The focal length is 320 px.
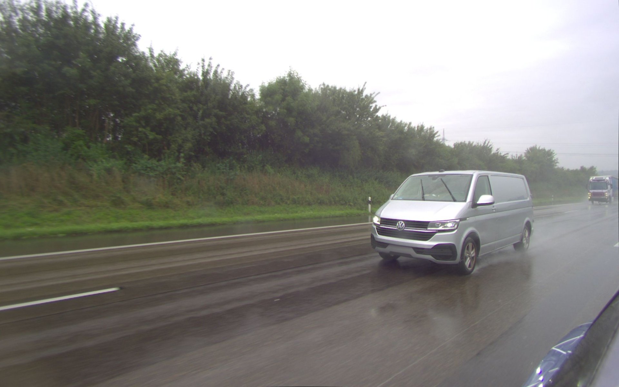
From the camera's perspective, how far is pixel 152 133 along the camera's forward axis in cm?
1674

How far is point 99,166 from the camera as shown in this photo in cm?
1516

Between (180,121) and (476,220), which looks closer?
(476,220)

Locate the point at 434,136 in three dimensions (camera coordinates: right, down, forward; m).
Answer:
(15.36, -6.11, 38.19)

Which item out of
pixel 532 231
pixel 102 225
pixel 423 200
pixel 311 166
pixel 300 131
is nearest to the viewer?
pixel 423 200

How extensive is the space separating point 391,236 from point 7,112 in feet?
64.9

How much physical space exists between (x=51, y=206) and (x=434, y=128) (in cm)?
3619

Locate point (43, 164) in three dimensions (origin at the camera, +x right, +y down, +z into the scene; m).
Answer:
(-11.59, -1.06, 14.13)

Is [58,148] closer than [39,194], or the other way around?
[39,194]

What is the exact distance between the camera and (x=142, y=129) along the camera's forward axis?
54.6 feet

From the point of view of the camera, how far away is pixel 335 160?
29.5 meters

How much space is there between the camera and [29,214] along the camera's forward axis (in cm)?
1217

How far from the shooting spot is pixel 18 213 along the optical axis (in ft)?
39.2

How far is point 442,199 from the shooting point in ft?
20.4

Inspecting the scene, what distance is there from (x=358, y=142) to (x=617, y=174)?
45412 millimetres

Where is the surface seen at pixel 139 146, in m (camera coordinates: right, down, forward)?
(-9.53, -2.36, 18.34)

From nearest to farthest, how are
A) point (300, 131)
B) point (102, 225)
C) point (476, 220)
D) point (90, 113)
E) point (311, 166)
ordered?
point (476, 220), point (102, 225), point (90, 113), point (300, 131), point (311, 166)

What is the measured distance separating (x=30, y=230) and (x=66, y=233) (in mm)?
935

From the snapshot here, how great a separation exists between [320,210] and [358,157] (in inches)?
353

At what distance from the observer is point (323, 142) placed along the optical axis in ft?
88.9

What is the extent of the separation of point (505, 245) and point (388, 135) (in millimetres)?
28562

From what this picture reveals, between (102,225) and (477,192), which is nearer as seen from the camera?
(477,192)

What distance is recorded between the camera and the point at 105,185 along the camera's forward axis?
15.0 m
